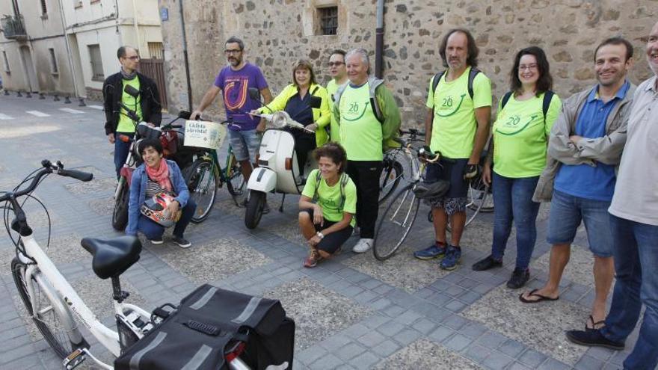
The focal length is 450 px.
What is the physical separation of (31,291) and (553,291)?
11.3 feet

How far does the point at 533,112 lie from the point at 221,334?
2527 mm

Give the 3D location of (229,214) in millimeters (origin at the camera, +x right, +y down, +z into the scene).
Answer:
(-1174, 346, 5301)

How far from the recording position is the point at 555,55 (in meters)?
5.83

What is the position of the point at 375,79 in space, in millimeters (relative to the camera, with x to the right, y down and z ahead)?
(411, -926, 3930)

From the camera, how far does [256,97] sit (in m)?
4.49

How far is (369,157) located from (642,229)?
2.18 metres

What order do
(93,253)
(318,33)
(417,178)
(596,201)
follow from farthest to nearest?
(318,33)
(417,178)
(596,201)
(93,253)

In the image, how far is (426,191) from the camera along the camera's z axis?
3656mm

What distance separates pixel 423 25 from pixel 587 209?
204 inches

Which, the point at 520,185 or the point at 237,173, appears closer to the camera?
the point at 520,185

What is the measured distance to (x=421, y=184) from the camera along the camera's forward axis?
12.2ft

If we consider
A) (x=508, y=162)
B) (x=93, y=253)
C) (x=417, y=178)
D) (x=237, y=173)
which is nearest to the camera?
(x=93, y=253)

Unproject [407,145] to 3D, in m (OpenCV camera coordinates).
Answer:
(0.83, -0.42, 4.75)

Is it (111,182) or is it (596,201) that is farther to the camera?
(111,182)

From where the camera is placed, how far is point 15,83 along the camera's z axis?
2803 cm

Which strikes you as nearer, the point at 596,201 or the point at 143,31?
the point at 596,201

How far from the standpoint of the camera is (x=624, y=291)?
2.54 meters

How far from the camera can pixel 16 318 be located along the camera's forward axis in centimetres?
315

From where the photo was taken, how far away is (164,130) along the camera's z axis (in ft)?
15.8

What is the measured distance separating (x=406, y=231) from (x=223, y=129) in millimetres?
2326

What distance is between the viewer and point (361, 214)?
4211 millimetres

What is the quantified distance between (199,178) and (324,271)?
2.08 m
